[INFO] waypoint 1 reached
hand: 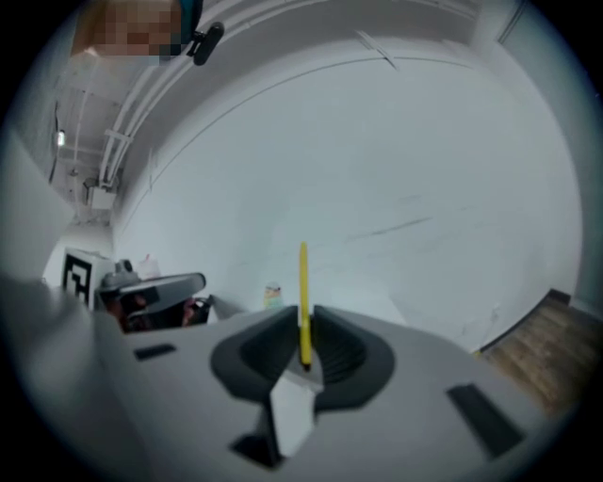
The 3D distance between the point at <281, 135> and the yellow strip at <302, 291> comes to 83.1 centimeters.
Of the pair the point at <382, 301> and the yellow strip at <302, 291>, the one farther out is the point at <382, 301>.
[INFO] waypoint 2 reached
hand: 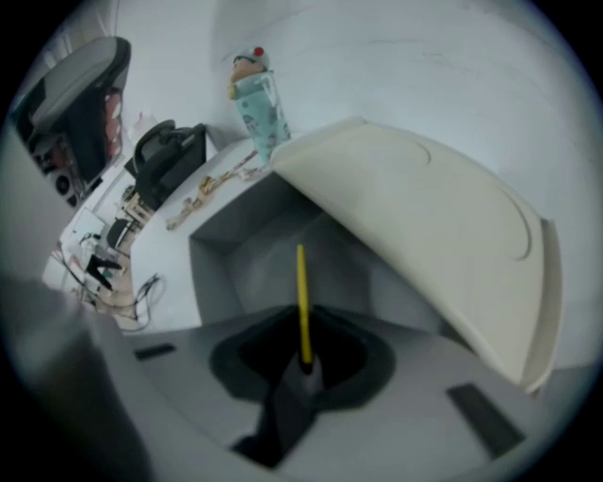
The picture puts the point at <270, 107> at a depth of 17.7 centimeters.
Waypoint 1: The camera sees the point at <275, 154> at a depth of 68.4 centimeters.
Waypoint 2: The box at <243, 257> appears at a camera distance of 15.7 centimeters.
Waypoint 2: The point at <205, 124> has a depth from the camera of 52.1 centimeters.
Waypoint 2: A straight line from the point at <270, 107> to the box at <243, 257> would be 23.3 centimeters long.
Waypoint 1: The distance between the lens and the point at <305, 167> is 65.1 centimeters.
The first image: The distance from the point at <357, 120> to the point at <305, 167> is 36.1 centimeters.
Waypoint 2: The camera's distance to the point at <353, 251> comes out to 13.2 centimeters.
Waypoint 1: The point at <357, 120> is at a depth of 56.2 centimeters.
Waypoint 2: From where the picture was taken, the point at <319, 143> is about 13.8 centimeters away.
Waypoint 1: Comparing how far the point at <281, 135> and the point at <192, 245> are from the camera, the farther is the point at <192, 245>.
